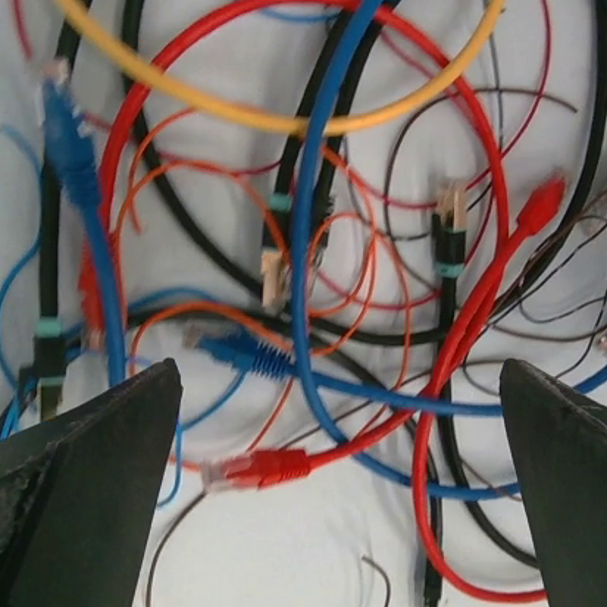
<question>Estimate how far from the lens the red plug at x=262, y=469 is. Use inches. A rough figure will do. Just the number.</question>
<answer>9</answer>
